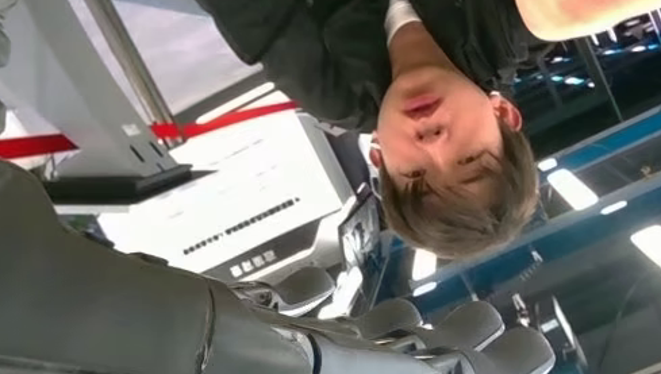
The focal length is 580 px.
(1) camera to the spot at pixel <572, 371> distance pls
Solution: 1.975 meters from the camera.
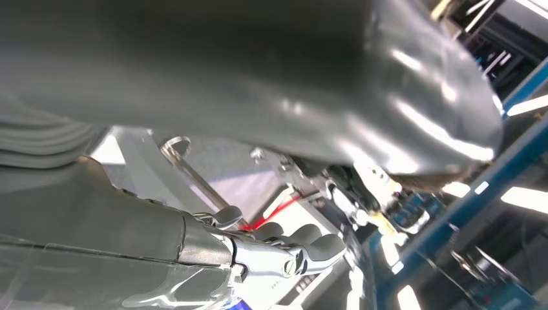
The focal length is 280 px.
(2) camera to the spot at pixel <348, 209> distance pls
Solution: 1.833 meters from the camera.
